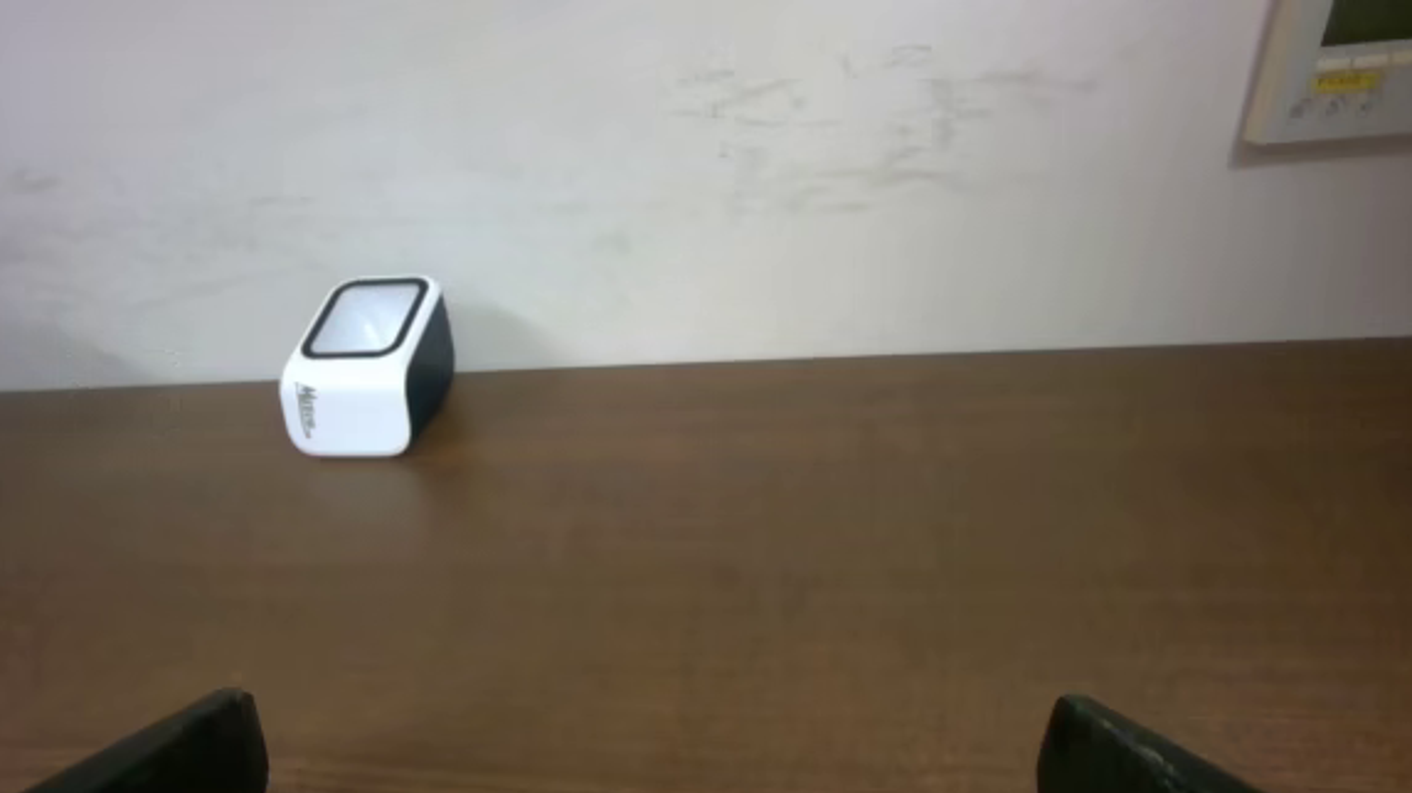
> Is the width of the scanner above 29 cm? Answer yes or no.
no
> How far would I have to move to get from the scanner at column 368, row 370 to the beige wall panel at column 1351, row 60 in a straight line?
63.2 cm
